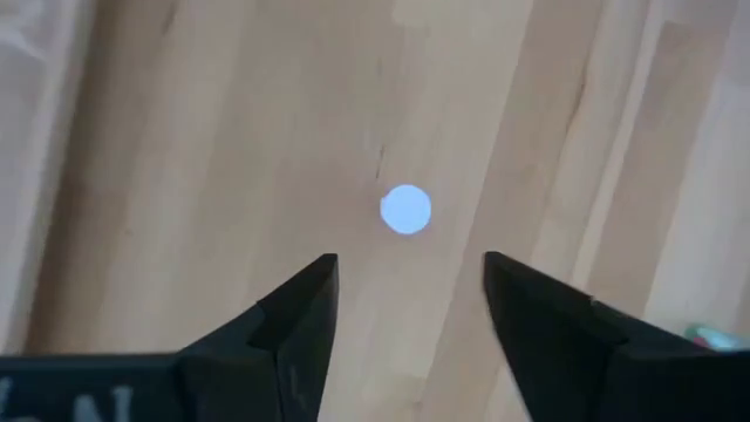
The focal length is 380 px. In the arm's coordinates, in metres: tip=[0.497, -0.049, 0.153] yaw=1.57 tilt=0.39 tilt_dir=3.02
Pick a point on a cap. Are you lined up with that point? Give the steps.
Cap: pixel (406, 210)
Spot straight below the gripper: (377, 243)
Offset right in the image ≈ 0.012 m
Offset up in the image ≈ 0.021 m
Image right, in the arm's axes = (cos(yaw), sin(yaw)) = (cos(1.57), sin(1.57)) = (0.001, 1.000)
Image up, in the arm's axes = (-sin(yaw), cos(yaw)) = (-1.000, 0.001)
Move = offset right × image right + offset up × image up = 0.012 × (0.001, 1.000) + 0.021 × (-1.000, 0.001) = (-0.021, 0.012) m
New position = tip + move = (0.497, -0.049) + (-0.021, 0.012) = (0.476, -0.037) m
Length of the move = √((-0.021)² + 0.012²) = 0.024 m
Lined up (within 0.02 m)? 0.024 ≥ 0.02, so no
